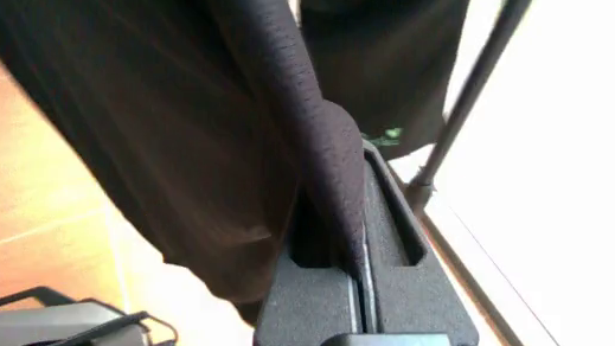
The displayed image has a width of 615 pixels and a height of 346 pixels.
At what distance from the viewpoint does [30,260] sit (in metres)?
1.116

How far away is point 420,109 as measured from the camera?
599mm

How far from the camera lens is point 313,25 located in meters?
0.516

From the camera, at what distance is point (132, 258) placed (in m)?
1.146

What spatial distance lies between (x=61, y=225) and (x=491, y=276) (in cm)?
134.3

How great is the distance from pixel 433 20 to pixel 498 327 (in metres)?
1.007

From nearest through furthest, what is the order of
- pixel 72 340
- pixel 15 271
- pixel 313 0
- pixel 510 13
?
pixel 510 13
pixel 313 0
pixel 72 340
pixel 15 271

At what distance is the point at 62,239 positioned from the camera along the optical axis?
1.159 meters

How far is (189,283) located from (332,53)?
85.5 centimetres

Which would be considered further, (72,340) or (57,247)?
(57,247)

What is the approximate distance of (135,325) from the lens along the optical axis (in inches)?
32.14

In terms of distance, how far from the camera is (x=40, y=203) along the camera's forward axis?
1223mm

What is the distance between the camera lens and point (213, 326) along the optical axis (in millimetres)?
1062

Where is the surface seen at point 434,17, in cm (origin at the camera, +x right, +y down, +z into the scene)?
(15.6, -19.3, 46.5)

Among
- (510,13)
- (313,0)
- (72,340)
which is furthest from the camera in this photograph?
(72,340)

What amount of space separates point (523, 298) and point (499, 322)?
0.108 meters

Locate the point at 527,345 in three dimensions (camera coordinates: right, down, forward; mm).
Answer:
(616, 484, 1063)

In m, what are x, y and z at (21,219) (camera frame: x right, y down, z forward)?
(-0.897, 0.147, 1.186)

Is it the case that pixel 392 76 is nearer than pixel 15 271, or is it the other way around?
pixel 392 76

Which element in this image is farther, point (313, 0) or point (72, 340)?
point (72, 340)

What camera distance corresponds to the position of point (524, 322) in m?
1.093

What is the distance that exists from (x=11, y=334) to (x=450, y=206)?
4.022 ft

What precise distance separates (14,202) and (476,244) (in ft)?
4.903
